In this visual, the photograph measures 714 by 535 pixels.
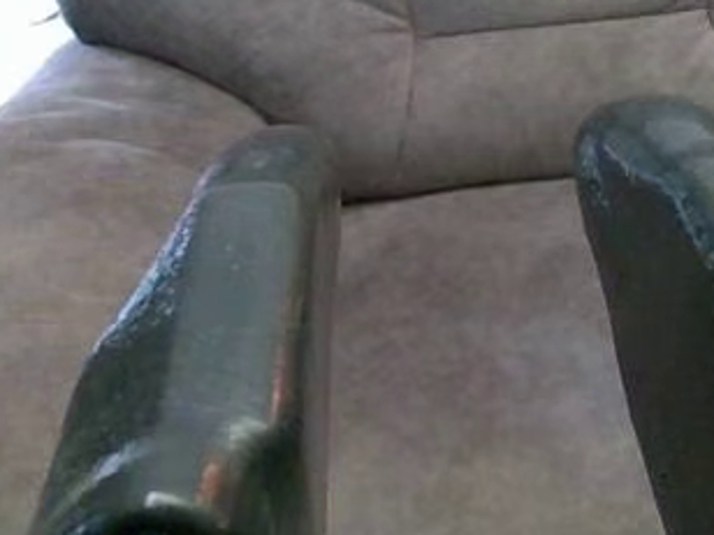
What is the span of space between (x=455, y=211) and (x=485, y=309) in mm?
138

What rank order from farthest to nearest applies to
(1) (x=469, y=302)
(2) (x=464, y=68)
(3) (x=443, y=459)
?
(2) (x=464, y=68) > (1) (x=469, y=302) > (3) (x=443, y=459)

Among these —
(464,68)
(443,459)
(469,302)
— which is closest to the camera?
(443,459)

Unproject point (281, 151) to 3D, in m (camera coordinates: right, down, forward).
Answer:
(-0.007, -0.010, 0.080)

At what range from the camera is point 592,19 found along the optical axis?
2.304ft

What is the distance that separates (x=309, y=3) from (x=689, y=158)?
659mm

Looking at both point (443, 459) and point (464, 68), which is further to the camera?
point (464, 68)

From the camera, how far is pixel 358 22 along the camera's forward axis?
27.79 inches

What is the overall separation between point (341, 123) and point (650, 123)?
0.657m

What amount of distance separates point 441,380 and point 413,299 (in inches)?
3.50

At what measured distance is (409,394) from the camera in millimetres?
552

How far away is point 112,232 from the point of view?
55.3 centimetres

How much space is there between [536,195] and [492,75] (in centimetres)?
9.9

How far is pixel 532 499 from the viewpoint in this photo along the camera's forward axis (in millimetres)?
480

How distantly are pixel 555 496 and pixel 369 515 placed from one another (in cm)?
9.5

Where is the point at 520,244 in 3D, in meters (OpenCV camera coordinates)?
(0.116, -0.019, 0.664)

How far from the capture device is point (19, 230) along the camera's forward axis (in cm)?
53.8

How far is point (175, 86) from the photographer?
725 mm

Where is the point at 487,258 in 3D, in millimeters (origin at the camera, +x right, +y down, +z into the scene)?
(91, -9, 657)

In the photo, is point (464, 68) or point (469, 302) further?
point (464, 68)

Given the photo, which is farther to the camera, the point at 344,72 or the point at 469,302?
the point at 344,72

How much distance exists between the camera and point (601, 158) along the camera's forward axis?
0.086 metres

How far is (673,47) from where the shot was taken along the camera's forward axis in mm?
706
